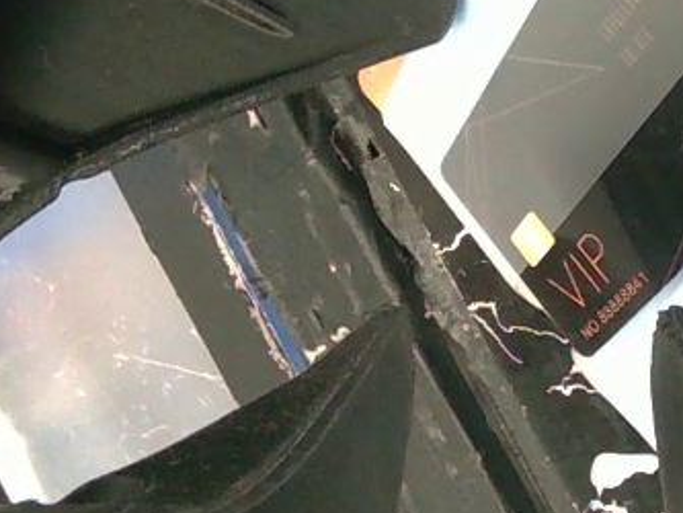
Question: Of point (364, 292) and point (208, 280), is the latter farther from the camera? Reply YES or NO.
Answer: YES

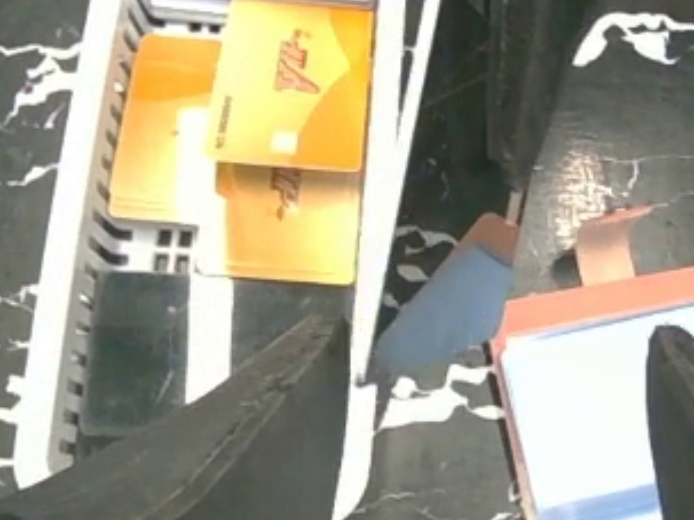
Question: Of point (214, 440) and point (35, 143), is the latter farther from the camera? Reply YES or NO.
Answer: YES

